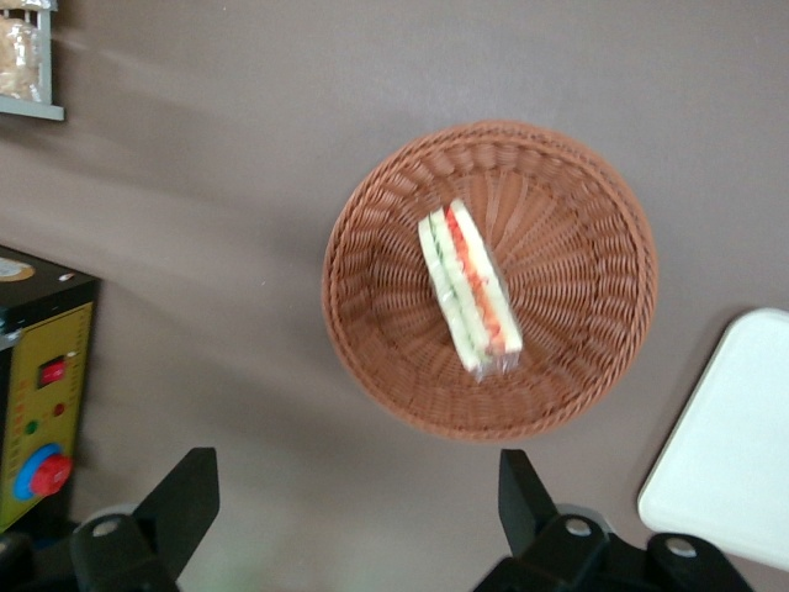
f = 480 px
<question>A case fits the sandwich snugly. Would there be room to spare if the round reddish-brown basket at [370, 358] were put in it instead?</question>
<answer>no</answer>
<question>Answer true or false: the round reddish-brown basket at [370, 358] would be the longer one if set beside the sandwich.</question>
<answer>true</answer>
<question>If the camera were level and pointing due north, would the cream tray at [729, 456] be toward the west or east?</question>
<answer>east</answer>
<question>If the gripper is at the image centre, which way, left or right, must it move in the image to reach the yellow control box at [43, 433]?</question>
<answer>left</answer>
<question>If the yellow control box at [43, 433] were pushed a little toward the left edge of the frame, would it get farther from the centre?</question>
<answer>yes</answer>
